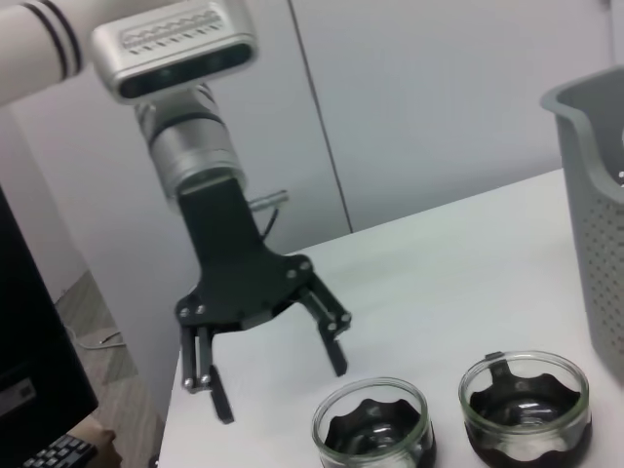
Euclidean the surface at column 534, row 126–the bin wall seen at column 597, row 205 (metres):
0.46
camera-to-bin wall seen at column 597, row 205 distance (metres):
0.34
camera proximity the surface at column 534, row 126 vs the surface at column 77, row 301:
surface at column 534, row 126
